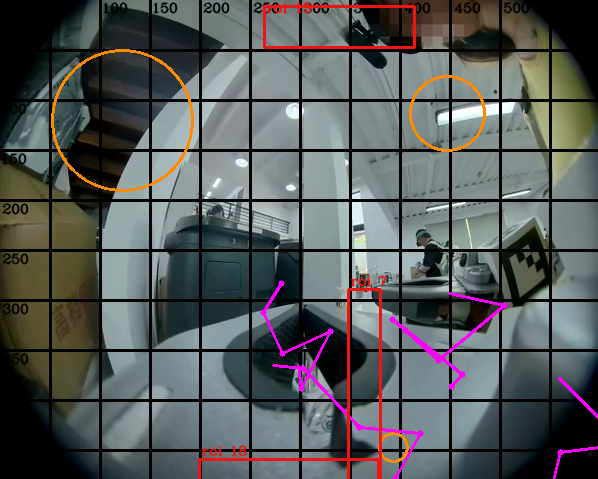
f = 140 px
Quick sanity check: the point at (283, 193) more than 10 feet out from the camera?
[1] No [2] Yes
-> [2] Yes
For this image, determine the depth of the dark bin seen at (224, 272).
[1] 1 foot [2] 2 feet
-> [2] 2 feet
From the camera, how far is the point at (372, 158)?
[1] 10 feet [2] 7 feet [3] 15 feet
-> [2] 7 feet
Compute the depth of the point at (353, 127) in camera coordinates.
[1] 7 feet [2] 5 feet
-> [2] 5 feet
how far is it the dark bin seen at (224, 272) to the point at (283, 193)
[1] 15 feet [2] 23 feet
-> [2] 23 feet
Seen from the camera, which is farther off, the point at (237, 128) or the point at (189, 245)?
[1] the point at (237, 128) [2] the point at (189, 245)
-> [1] the point at (237, 128)
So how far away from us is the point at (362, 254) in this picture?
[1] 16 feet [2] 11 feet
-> [1] 16 feet
